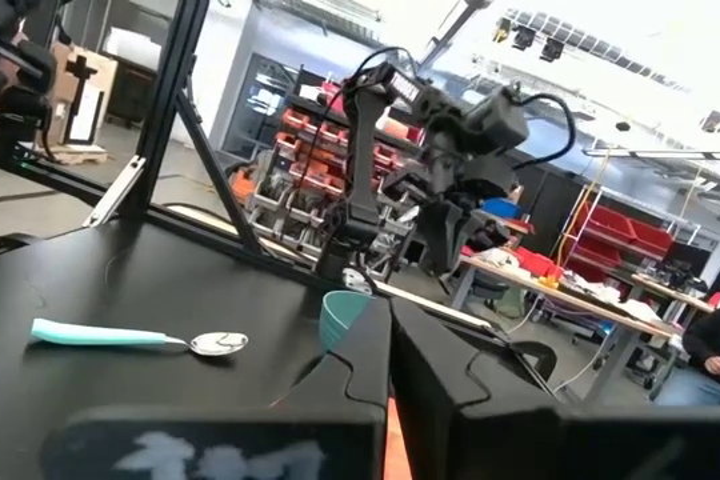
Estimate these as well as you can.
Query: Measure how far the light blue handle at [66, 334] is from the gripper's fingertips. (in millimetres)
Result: About 371 millimetres straight-line.
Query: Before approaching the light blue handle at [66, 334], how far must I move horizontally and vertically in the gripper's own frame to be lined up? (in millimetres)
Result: It's 255 millimetres left and 150 millimetres down.
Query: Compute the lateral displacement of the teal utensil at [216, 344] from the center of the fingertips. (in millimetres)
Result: Estimate: 144 millimetres left.
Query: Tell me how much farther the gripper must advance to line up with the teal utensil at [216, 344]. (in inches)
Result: About 11.2 inches along the axis.
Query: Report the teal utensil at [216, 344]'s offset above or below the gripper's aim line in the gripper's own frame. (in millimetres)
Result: You'd move 201 millimetres down.
